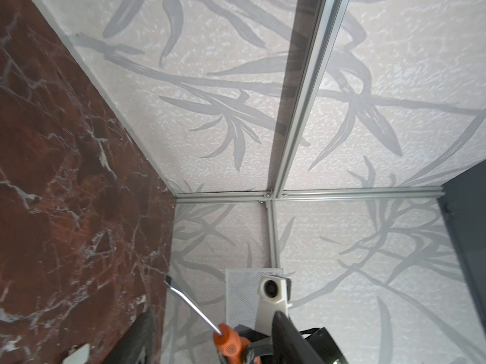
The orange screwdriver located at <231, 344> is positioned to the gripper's right.
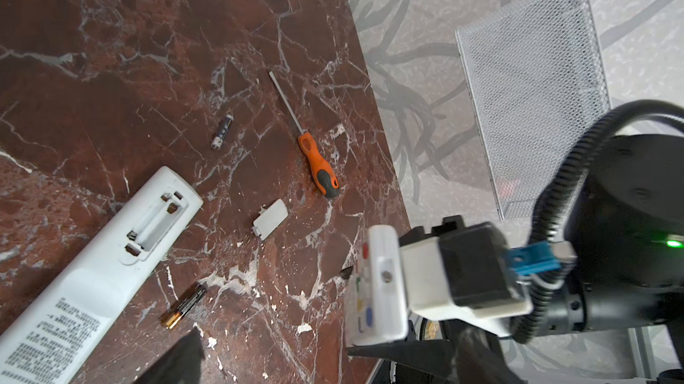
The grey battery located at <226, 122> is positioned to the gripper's left.
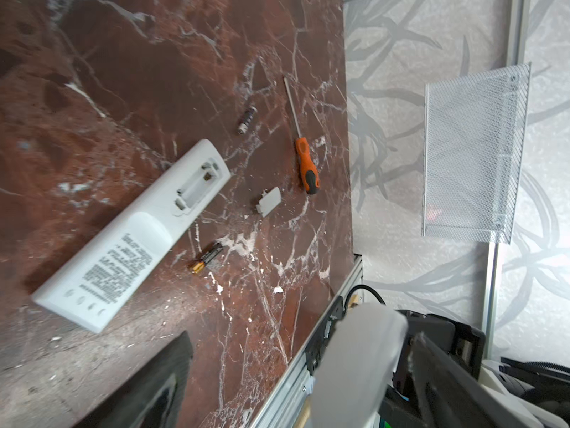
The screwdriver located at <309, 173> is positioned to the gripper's right.
